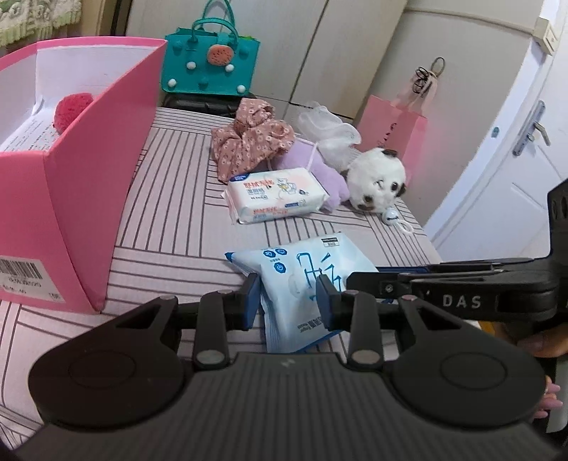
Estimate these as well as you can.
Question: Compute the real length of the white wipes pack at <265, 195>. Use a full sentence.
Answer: Tip to tip, the white wipes pack at <265, 195> measures about 88 mm.

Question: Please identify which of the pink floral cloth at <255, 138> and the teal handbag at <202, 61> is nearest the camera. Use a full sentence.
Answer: Of the pink floral cloth at <255, 138> and the teal handbag at <202, 61>, the shallower in depth is the pink floral cloth.

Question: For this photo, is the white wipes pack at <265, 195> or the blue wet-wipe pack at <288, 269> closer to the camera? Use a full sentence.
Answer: Of the two, the white wipes pack at <265, 195> and the blue wet-wipe pack at <288, 269>, the one nearest the camera is the blue wet-wipe pack.

